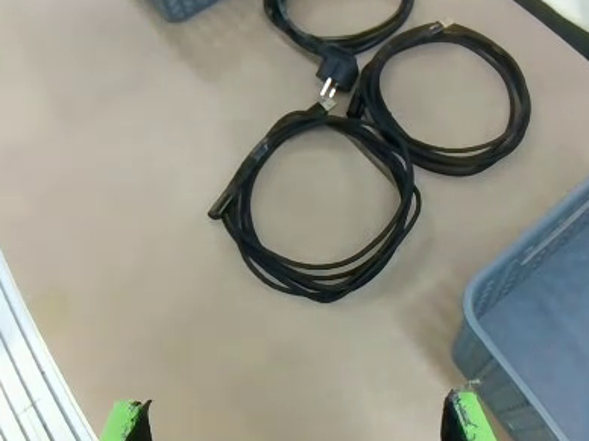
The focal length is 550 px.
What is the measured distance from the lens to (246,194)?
1.570 ft

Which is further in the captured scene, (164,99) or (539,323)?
(164,99)

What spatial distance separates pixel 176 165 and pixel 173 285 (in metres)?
0.118

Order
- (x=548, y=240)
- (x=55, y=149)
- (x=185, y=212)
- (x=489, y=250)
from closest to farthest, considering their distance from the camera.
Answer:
(x=548, y=240) < (x=489, y=250) < (x=185, y=212) < (x=55, y=149)

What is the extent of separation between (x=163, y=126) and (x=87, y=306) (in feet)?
0.628

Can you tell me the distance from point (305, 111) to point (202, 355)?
9.39 inches

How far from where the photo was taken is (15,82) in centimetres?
59.2

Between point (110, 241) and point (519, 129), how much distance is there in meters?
0.387

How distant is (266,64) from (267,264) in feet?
0.726

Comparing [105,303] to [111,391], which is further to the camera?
[105,303]

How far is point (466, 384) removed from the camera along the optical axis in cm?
39.8

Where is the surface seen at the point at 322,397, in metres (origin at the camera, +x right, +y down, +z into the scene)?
(0.022, 0.136, 0.408)

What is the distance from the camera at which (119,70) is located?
0.572 m

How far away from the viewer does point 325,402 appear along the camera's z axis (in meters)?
0.405

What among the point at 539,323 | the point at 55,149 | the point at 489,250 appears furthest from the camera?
the point at 55,149

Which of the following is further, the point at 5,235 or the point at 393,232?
the point at 5,235

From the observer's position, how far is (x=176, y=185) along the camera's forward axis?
0.500 meters

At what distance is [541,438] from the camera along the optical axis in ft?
0.990

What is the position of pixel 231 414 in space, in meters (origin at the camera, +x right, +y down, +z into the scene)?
(-0.049, 0.152, 0.410)

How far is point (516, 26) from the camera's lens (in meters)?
0.537

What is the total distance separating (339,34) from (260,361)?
1.124ft

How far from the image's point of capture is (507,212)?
0.452m

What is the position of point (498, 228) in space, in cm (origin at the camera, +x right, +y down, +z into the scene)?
(17.4, 0.5, 44.7)
